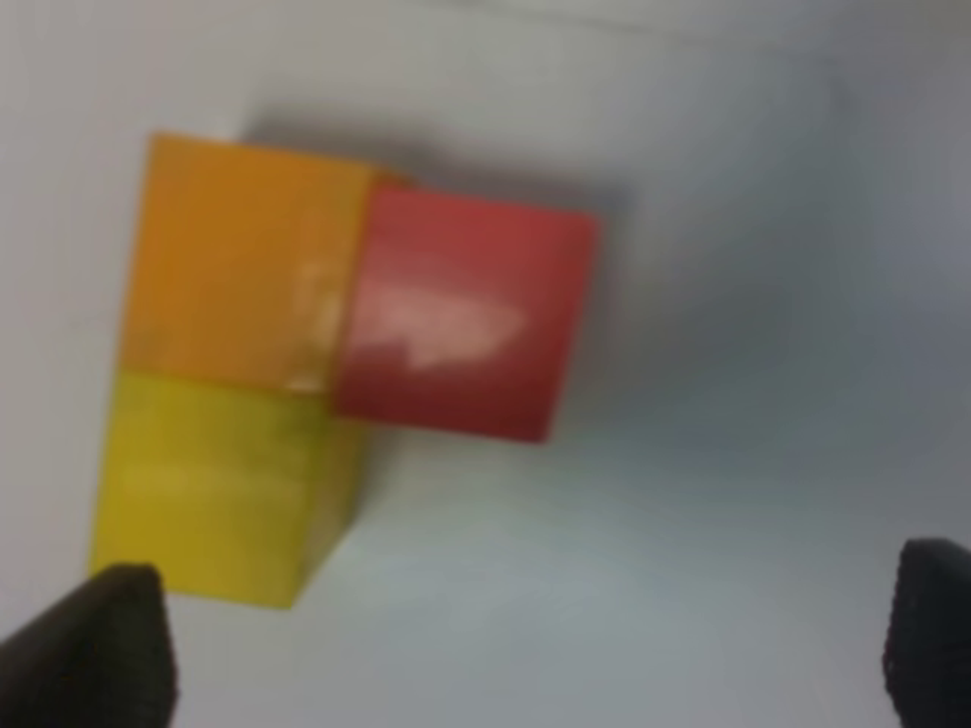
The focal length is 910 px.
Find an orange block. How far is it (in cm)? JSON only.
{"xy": [251, 228], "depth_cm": 15.4}
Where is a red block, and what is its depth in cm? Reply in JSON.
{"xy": [466, 304], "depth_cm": 15.6}
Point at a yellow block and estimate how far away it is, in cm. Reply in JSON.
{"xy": [228, 484], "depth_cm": 15.8}
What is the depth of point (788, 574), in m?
0.202
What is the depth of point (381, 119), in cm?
19.5
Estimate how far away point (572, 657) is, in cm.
20.9
